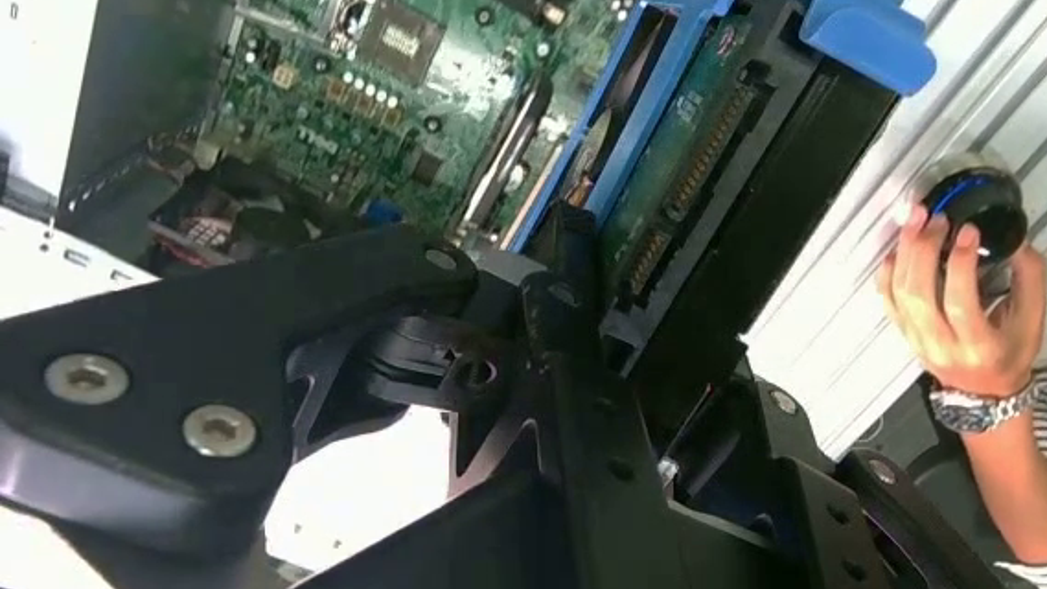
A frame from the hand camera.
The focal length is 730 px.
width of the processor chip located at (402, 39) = 42 mm
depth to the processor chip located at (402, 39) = 433 mm
